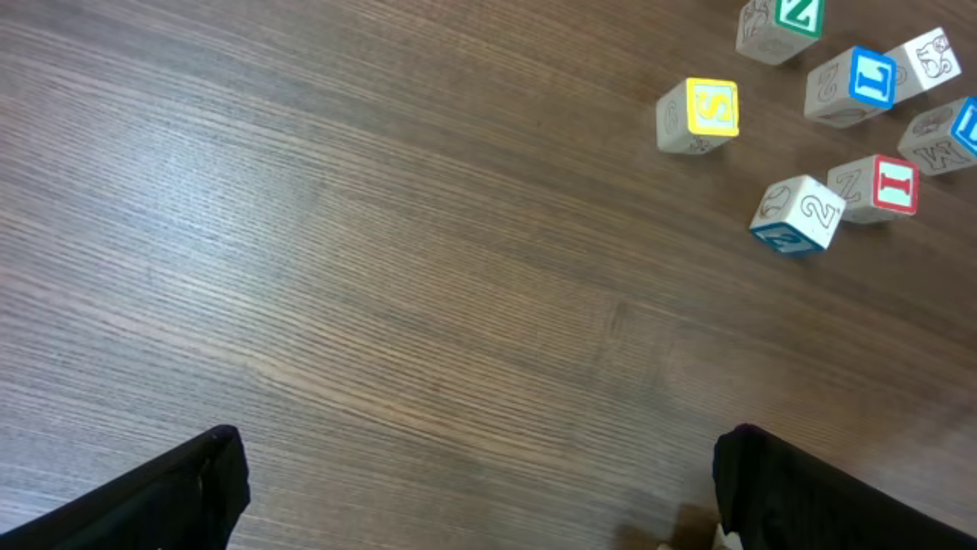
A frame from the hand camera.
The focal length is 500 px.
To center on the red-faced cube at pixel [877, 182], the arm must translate right.
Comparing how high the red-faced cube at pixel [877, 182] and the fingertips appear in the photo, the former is higher.
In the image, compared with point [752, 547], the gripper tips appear higher.
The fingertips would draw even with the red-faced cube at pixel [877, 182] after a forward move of 19.5 cm.
